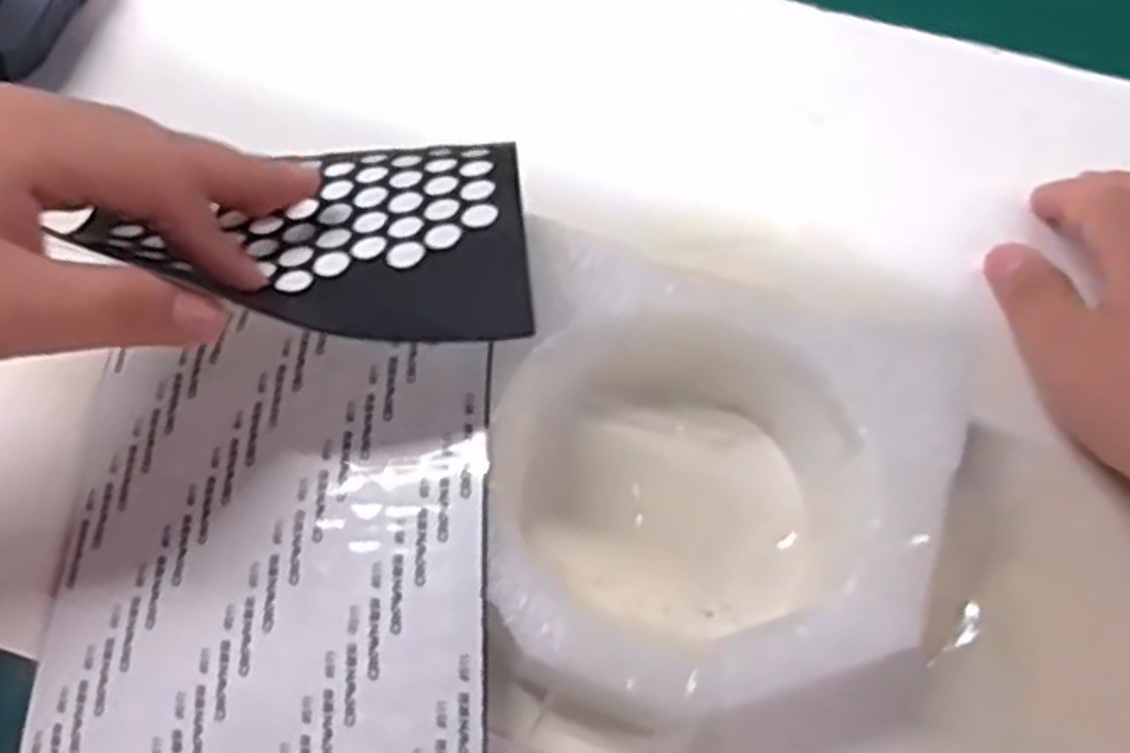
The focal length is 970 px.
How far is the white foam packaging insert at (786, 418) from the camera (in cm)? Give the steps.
Opposite edges: (652, 260), (652, 729)
Physical size ≈ 14.3 cm
Apparent size = 729 - 260 = 469 px
Depth = focal length · physical size / apparent size = 970 · 14.3 / 469 = 29.6 cm
